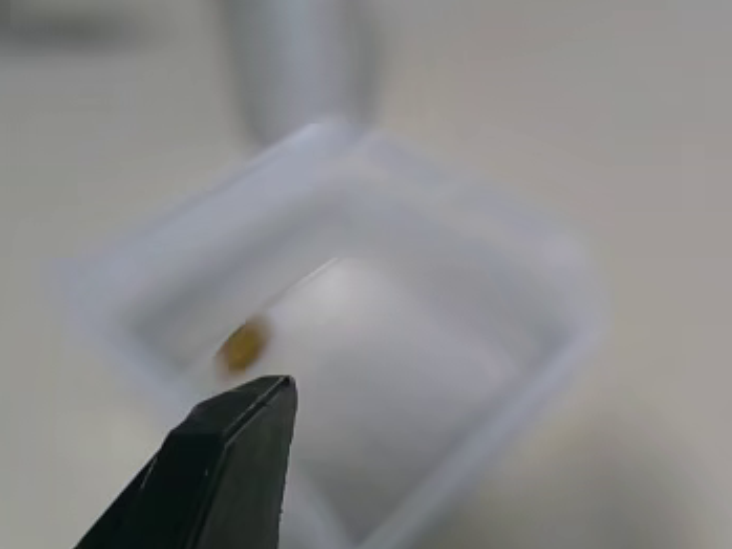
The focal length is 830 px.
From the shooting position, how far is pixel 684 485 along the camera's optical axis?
8.55 inches

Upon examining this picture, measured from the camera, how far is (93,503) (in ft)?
0.757

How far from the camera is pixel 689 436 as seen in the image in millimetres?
230

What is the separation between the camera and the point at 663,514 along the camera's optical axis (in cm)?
21.1

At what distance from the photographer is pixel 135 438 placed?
0.247m

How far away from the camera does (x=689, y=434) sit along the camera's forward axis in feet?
0.756

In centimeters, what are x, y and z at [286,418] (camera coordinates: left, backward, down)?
(1.2, -12.3, 2.1)

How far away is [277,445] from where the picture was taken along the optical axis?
4.67 inches

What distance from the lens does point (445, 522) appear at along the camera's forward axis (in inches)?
8.47

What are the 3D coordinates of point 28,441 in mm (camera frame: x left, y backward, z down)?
(98, -250, 49)

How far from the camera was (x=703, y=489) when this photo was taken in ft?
0.708
